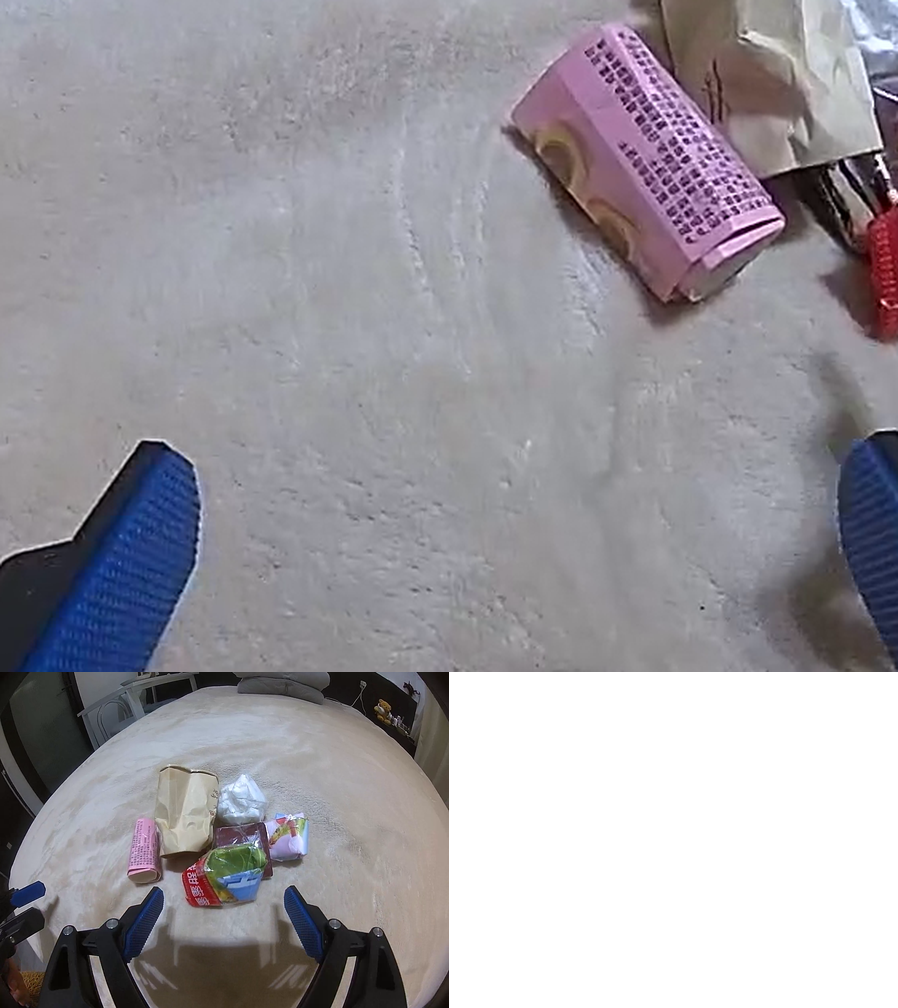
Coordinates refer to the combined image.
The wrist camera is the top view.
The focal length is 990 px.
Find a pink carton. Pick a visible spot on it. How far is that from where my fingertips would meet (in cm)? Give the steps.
Where the fingertips would meet: at (527, 460), depth ≈ 13.1 cm
Pink carton: at (649, 158), depth ≈ 21.7 cm
Ahead = object depth - fingertip depth = 21.7 - 13.1 = 8.6 cm
Right of the fingertips ≈ 2.7 cm
Down from the fingertips ≈ -4.5 cm
Distance = sqrt(ahead^2 + right^2 + down^2) = sqrt(8.6^2 + 2.7^2 + (-4.5)^2) = 10.1 cm
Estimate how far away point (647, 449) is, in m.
0.200
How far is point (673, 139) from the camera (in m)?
0.217
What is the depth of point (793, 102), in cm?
23.1
